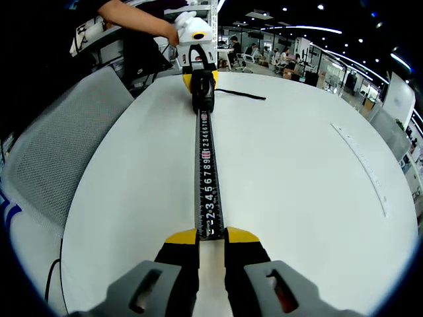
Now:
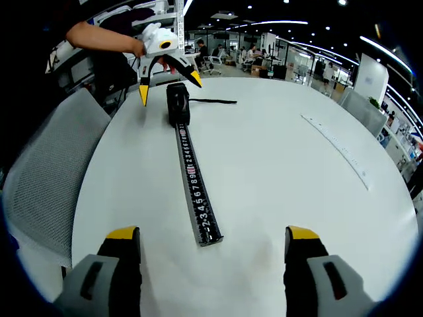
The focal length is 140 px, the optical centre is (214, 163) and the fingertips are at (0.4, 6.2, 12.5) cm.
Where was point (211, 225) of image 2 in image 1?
[216, 218]
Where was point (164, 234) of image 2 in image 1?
[164, 219]
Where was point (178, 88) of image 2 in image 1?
[204, 72]
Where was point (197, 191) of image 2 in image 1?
[209, 177]
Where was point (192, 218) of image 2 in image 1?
[197, 206]
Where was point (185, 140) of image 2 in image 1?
[205, 124]
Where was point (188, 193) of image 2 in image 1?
[198, 178]
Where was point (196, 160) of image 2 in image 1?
[213, 145]
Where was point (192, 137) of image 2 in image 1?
[213, 124]
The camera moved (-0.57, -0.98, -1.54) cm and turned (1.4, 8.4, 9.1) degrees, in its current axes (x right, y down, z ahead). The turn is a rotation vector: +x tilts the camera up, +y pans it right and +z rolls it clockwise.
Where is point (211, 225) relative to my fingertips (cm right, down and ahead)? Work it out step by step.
Same point in image 1: (216, 218)
Lens distortion: small
With the camera's turn undone = (216, 218) rotated by (-1.4, -8.4, -9.1) degrees = (204, 223)
Shift in x = 204 − 211 = -7 px, too small to triangulate
Estimated depth ≈ 13.7 cm
Right of the camera ≈ -0.3 cm
Down from the camera ≈ 6.5 cm
Offset = (right, down, depth) − fingertips = (-0.3, 6.5, 13.7) − (0.4, 6.2, 12.5) = (-0.7, 0.3, 1.2) cm
Between the fingers? maybe
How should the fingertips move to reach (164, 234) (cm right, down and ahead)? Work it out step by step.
Same point in image 1: (164, 219)
Lens distortion: too large to triangulate
Estimated depth ≈ 14.1 cm
Right of the camera ≈ -5.7 cm
Down from the camera ≈ 8.3 cm
Offset = (right, down, depth) − fingertips = (-5.7, 8.3, 14.1) − (0.4, 6.2, 12.5) = (-6.1, 2.1, 1.6) cm
Between the fingers? no
